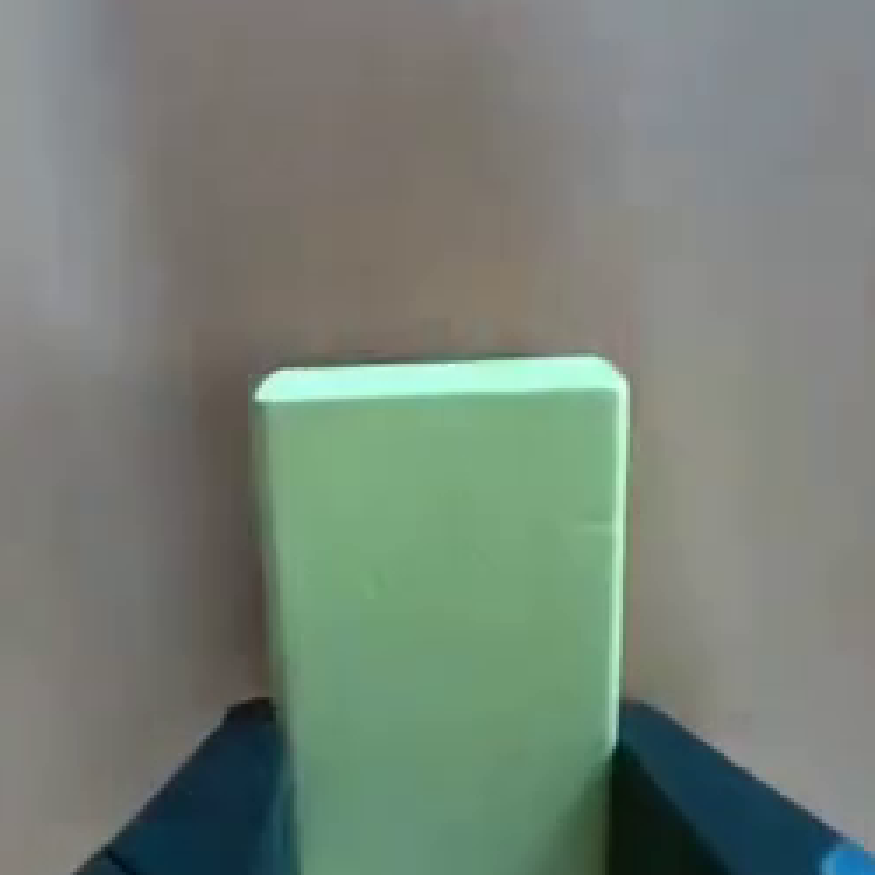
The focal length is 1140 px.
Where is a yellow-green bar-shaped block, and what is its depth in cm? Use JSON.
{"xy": [439, 467], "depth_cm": 9.1}
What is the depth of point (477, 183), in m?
0.10
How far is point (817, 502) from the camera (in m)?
0.10
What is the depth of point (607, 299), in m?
0.10
